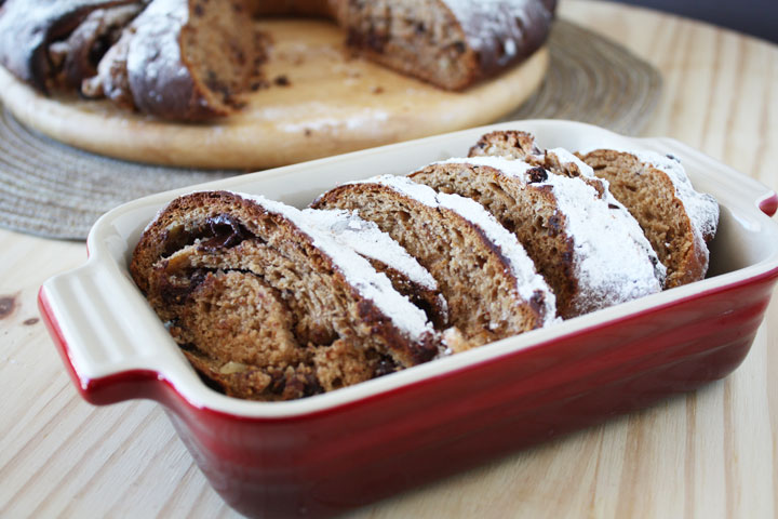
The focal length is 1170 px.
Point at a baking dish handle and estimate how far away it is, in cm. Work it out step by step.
Pixel: (103, 335)
Edges: (62, 275), (145, 397)
Span in the image = sqrt((145 - 62)^2 + (397 - 275)^2) = 148 px
Actual span ≈ 5.5 cm
Distance from the camera = focal length * actual span / span in the image = 1170 * 5.5 / 148 = 43.5 cm
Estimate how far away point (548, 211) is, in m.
0.493
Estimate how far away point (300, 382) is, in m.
0.452
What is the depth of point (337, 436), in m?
0.416
